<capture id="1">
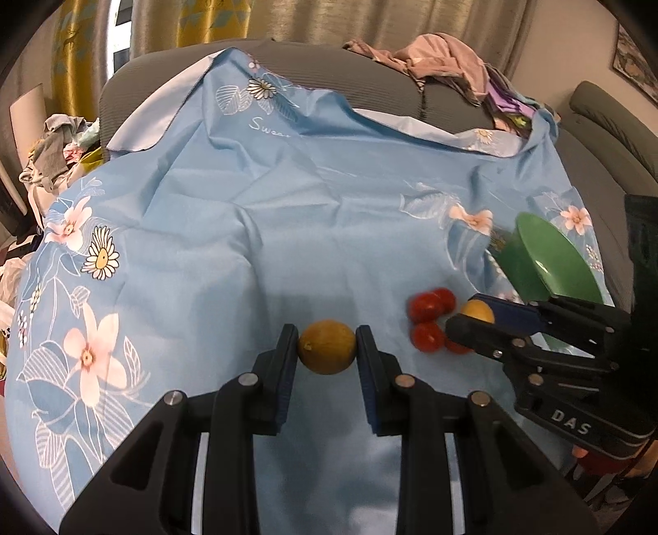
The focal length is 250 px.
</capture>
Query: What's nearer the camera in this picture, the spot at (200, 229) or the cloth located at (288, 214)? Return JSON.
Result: {"value": "spot at (200, 229)"}
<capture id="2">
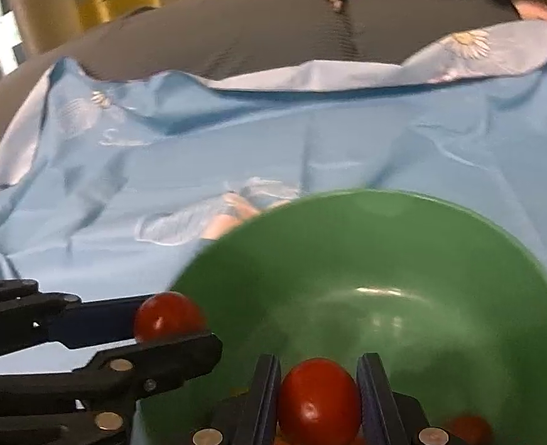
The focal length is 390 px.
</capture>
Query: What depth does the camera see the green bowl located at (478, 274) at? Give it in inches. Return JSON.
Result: {"value_in": 7.9}
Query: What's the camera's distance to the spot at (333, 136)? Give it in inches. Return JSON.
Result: {"value_in": 18.1}
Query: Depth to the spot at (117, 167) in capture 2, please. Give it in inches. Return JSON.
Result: {"value_in": 20.3}
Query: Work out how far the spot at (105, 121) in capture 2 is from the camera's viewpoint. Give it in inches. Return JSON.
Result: {"value_in": 23.6}
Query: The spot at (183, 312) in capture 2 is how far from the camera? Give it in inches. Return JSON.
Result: {"value_in": 5.8}
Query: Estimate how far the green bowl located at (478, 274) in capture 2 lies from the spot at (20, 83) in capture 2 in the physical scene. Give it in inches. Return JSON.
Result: {"value_in": 32.1}
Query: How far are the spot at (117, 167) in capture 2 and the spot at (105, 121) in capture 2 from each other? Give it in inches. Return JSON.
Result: {"value_in": 5.6}
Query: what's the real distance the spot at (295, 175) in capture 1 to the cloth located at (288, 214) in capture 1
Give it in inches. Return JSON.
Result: {"value_in": 2.6}
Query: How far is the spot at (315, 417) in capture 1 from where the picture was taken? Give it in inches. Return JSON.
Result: {"value_in": 6.2}
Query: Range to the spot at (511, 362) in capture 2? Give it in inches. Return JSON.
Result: {"value_in": 6.9}
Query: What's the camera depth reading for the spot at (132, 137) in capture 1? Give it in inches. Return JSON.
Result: {"value_in": 13.0}
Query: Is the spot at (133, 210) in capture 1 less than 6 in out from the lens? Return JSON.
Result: {"value": false}
